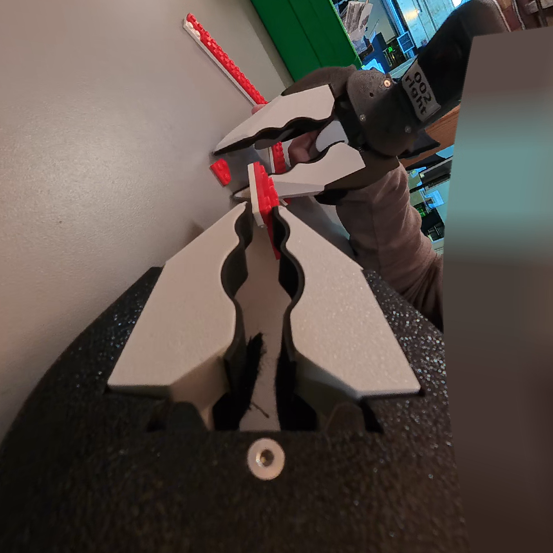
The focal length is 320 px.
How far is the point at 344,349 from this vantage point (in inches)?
2.94

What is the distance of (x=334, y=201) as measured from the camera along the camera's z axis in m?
0.28

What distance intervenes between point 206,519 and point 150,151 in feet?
0.52

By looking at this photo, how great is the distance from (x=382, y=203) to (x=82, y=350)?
1.049ft

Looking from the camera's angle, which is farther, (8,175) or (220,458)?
(8,175)

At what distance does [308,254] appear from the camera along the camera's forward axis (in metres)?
0.10

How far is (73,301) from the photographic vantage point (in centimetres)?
10.5

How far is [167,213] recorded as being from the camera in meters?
0.15

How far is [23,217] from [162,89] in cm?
13.1

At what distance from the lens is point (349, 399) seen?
0.07 m

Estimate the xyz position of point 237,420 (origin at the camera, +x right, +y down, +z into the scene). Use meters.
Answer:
(-0.018, 0.064, 0.153)

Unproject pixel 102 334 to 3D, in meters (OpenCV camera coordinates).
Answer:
(-0.041, 0.013, 0.075)

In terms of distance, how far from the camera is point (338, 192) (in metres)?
0.24

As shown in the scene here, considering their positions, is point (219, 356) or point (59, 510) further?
point (219, 356)

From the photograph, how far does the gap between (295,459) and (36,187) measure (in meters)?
0.12

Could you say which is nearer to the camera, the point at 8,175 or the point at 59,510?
the point at 59,510

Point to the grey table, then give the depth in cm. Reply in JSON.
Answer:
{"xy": [49, 148], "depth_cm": 11.1}

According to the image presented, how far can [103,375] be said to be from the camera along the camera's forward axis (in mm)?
67
